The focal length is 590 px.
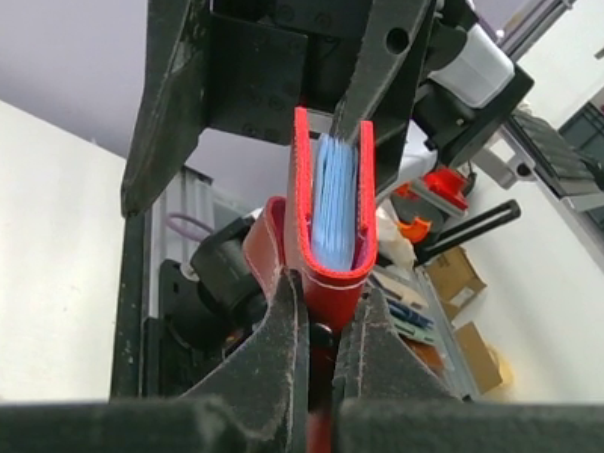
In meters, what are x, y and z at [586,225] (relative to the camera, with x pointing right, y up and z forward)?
(1.284, 0.003, 2.538)

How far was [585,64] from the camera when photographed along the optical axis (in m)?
2.579

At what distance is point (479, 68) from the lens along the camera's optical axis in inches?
18.86

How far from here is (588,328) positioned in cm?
236.7

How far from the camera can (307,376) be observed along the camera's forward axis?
0.088m

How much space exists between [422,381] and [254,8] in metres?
0.197

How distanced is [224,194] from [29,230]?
330 millimetres

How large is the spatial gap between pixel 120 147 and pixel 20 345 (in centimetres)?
37.2

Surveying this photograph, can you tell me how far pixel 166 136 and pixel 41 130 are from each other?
598mm

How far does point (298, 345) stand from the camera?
3.99 inches

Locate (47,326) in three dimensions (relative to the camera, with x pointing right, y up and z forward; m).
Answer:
(-0.223, -0.089, 0.550)

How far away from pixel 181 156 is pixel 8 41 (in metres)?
0.596

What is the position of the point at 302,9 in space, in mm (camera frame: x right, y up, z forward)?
(1, 84, 229)

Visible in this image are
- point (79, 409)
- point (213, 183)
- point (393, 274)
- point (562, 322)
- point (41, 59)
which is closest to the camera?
point (79, 409)

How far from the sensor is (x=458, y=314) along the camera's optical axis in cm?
292.3

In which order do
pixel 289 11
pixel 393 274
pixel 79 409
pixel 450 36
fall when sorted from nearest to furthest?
pixel 79 409
pixel 289 11
pixel 450 36
pixel 393 274

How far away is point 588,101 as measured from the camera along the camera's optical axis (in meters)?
2.634

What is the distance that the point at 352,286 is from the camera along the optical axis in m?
0.114

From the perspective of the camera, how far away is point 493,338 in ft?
8.974

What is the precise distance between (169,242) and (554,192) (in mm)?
469

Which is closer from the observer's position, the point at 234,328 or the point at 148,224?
the point at 234,328

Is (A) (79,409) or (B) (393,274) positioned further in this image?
(B) (393,274)

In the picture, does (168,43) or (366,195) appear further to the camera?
(168,43)
